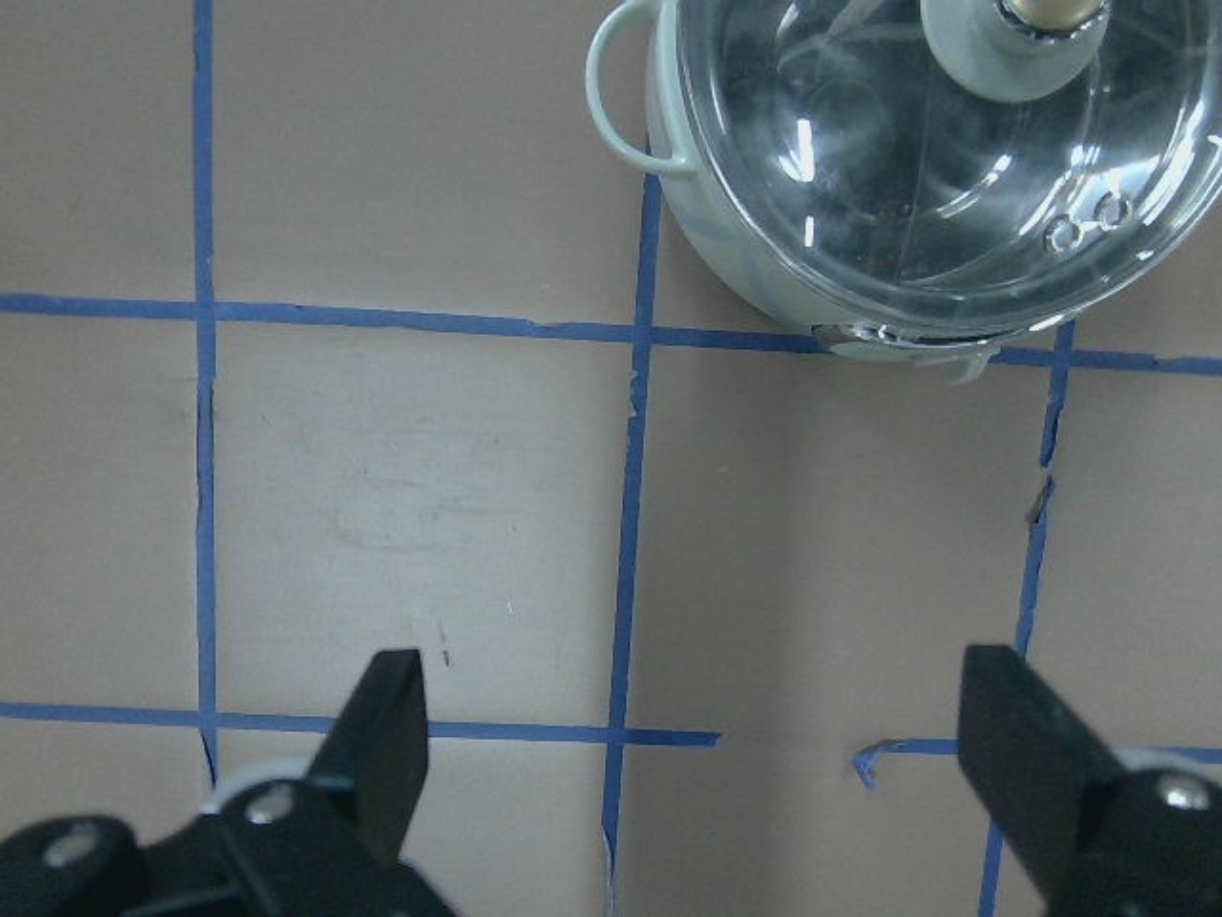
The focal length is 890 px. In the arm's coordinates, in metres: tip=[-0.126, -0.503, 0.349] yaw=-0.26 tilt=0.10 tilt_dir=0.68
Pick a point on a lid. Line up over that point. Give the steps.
Lid: at (936, 205)
Where the gripper would land: (624, 447)
Gap right in the image ≈ 0.155 m
Gap up in the image ≈ 0.125 m
Image right, in the arm's axes = (cos(yaw), sin(yaw)) = (cos(-0.26), sin(-0.26)) = (0.966, -0.257)
Image up, in the arm's axes = (-sin(yaw), cos(yaw)) = (0.257, 0.966)
Move = gap right × image right + gap up × image up = 0.155 × (0.966, -0.257) + 0.125 × (0.257, 0.966) = (0.182, 0.081) m
Target = tip + move = (-0.126, -0.503) + (0.182, 0.081) = (0.056, -0.422) m
Length of the move = √(0.182² + 0.081²) = 0.199 m
Lined up to begin with (within 0.02 m)? 0.199 ≥ 0.02, so no
